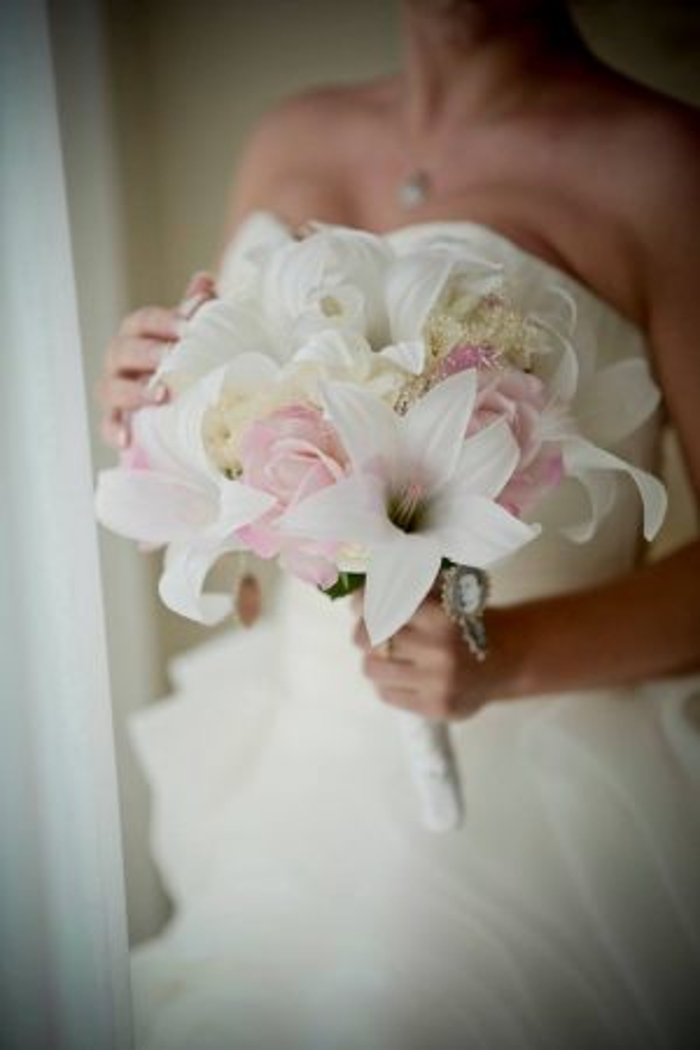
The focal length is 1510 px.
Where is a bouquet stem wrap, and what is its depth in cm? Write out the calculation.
Location: (432, 771)
Edge pixels: (418, 715), (449, 829)
Span in the image = √((449 − 418)² + (829 − 715)²) = 118 px
Actual span ≈ 7.4 cm
Distance from the camera = focal length × actual span ÷ span in the image = 1510 × 7.4 ÷ 118 = 94.7 cm
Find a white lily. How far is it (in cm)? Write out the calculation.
Location: (414, 495)
Edge pixels: (376, 642), (444, 381)
Span in the image = √((444 − 376)² + (642 − 381)²) = 270 px
Actual span ≈ 13.4 cm
Distance from the camera = focal length × actual span ÷ span in the image = 1510 × 13.4 ÷ 270 = 74.9 cm
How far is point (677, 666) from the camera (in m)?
0.99
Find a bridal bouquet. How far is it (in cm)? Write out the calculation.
Location: (372, 423)
Edge pixels: (101, 474), (647, 376)
Span in the image = √((647 − 101)² + (474 − 376)²) = 555 px
Actual span ≈ 28.7 cm
Distance from the camera = focal length × actual span ÷ span in the image = 1510 × 28.7 ÷ 555 = 78.1 cm
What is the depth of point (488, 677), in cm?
93.0
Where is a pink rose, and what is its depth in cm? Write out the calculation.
Location: (292, 479)
Edge pixels: (288, 409), (299, 577)
Span in the image = √((299 − 288)² + (577 − 409)²) = 168 px
Actual span ≈ 8.5 cm
Distance from the camera = focal length × actual span ÷ span in the image = 1510 × 8.5 ÷ 168 = 76.4 cm
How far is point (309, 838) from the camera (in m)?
1.03
